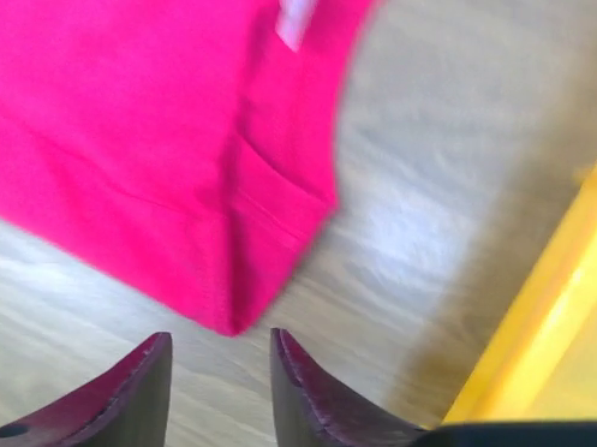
What is the distance between the camera and the white label?
20.3 cm
how far sideways is the white label from the tool tip
right: 3.2 cm
What lateral offset separates the tray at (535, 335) from the gripper's fingertips?
right: 10.2 cm
